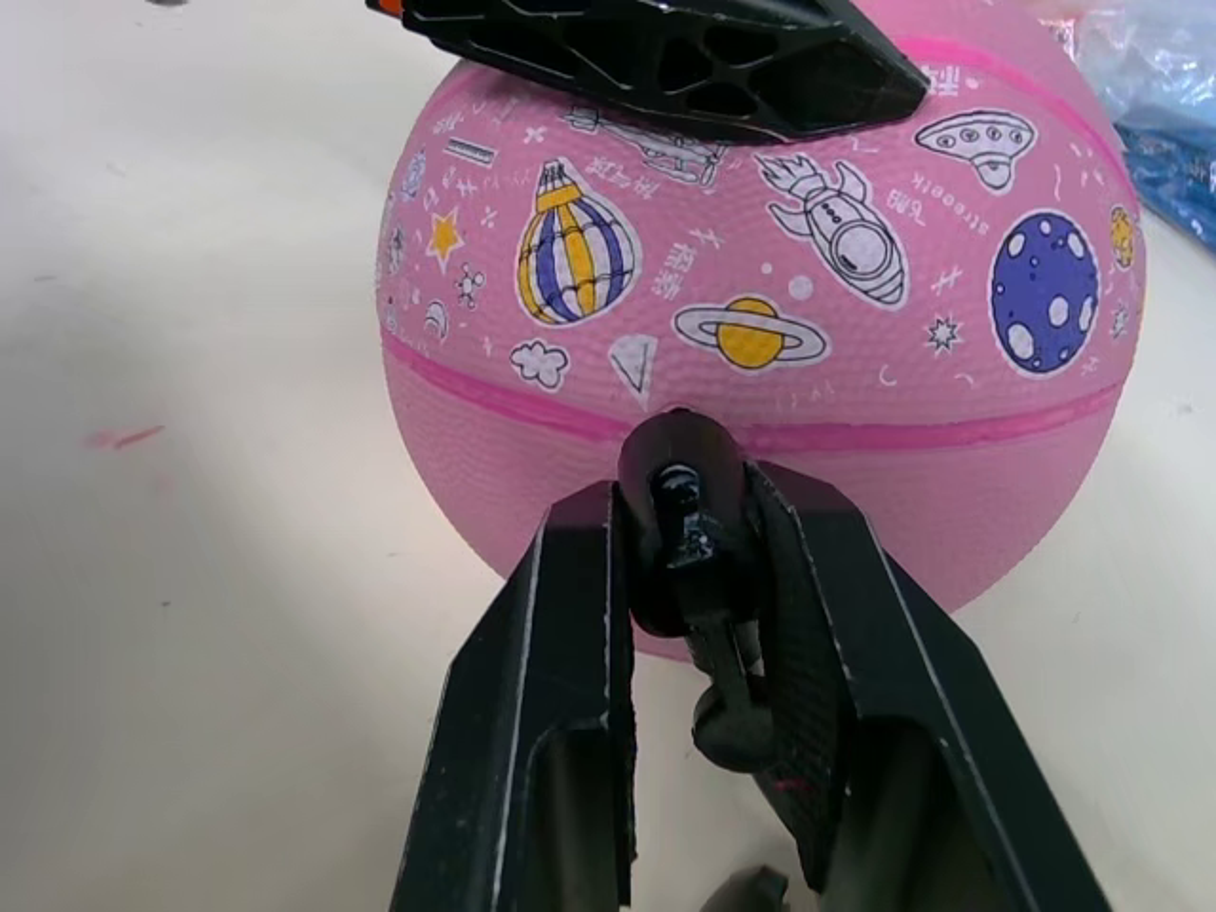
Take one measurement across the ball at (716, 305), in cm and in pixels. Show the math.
Actual size: about 14.0 cm
Opposite edges: (377, 305), (1142, 305)
Size in pixels = 1142 - 377 = 765 px
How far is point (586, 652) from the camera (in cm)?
6.6
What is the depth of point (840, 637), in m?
0.064
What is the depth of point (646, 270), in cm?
10.7
